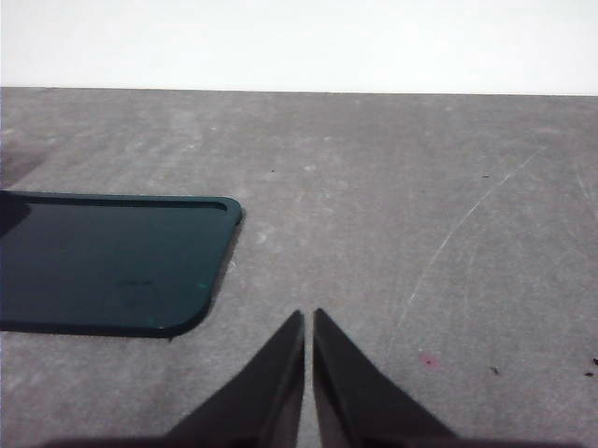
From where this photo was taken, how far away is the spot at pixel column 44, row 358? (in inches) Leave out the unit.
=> 10.0
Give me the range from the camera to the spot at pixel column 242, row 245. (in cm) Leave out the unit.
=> 34.7
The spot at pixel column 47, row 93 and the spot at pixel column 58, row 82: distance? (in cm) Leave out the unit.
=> 3.2
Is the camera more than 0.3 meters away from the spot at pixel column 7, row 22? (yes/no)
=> yes
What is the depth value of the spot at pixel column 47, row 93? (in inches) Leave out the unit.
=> 27.5
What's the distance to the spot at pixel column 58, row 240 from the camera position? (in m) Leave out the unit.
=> 0.348
